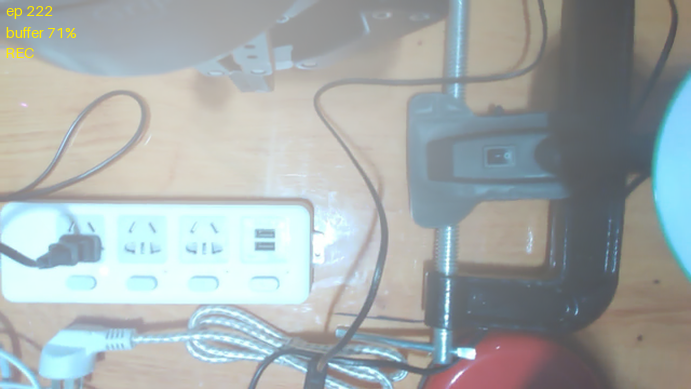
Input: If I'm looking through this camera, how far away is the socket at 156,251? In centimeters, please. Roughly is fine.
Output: 27 cm
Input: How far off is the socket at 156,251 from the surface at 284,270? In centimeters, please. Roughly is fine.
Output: 7 cm
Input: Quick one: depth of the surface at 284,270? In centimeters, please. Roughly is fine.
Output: 27 cm
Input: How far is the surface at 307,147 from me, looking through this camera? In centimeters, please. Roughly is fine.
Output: 30 cm
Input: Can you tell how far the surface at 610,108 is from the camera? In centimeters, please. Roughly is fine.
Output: 26 cm
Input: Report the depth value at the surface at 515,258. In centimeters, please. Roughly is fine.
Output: 29 cm
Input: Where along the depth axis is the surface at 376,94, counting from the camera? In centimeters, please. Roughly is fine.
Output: 30 cm
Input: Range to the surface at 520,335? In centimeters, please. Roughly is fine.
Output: 28 cm
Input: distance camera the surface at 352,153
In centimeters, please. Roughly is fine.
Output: 30 cm
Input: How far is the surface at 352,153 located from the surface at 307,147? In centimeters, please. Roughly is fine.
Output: 3 cm
